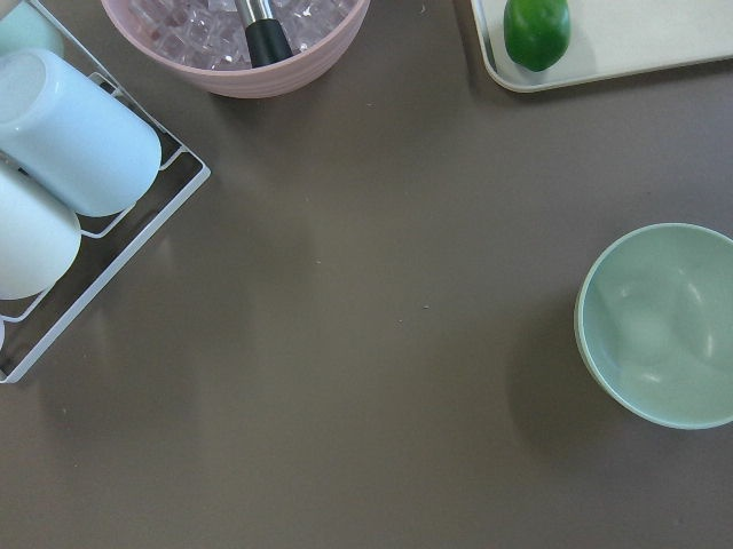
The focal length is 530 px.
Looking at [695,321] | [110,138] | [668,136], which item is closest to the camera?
[110,138]

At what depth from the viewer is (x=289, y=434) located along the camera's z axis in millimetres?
394

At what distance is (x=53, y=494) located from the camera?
0.39 metres

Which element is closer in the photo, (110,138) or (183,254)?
(110,138)

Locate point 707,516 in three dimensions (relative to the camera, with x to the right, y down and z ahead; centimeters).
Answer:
(24.0, 16.9, 37.4)

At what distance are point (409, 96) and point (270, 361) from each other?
23.9 centimetres

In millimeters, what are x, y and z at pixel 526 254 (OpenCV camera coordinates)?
(122, -18, 410)

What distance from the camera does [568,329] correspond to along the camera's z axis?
400mm

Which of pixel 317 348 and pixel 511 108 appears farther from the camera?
pixel 511 108

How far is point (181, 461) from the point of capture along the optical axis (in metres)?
0.39

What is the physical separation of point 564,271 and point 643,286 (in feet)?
0.19

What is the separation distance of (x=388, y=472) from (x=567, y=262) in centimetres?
20.7

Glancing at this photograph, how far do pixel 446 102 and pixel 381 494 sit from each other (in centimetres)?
30.8

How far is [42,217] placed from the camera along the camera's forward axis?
1.043 feet

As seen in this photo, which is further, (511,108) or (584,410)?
(511,108)

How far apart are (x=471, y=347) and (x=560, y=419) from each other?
0.08m

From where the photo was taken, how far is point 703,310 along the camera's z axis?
1.268ft

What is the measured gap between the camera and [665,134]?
42.2 cm

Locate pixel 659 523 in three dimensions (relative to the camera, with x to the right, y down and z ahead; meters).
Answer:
(0.206, 0.174, 0.374)

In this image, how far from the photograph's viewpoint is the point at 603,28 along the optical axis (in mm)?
436

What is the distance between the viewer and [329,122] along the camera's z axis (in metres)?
0.43

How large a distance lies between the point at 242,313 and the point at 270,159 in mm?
126

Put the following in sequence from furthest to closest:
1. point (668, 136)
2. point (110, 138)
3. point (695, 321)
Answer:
point (668, 136) → point (695, 321) → point (110, 138)
